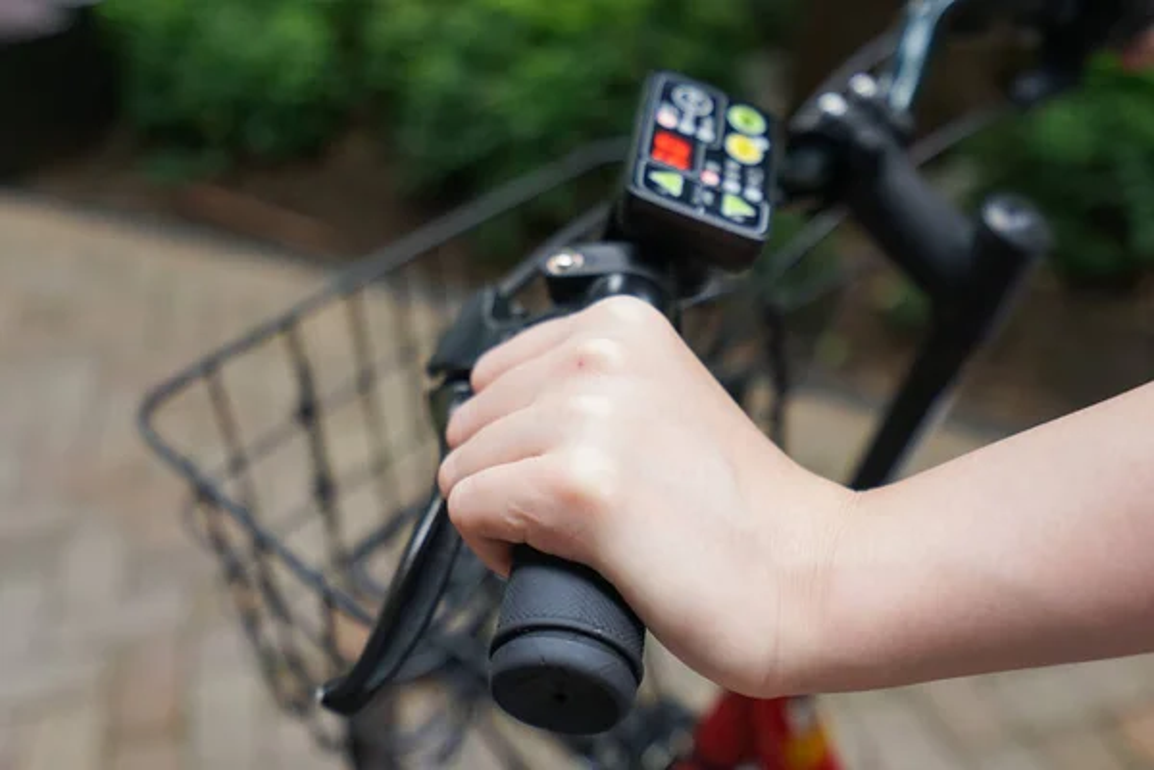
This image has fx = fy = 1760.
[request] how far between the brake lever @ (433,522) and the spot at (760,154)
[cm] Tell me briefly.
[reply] Roughly 14.4 centimetres.
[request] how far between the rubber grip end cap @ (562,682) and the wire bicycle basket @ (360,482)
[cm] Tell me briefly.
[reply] Roughly 61.5 centimetres.
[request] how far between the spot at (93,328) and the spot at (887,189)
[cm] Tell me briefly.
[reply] Roughly 95.3 centimetres.
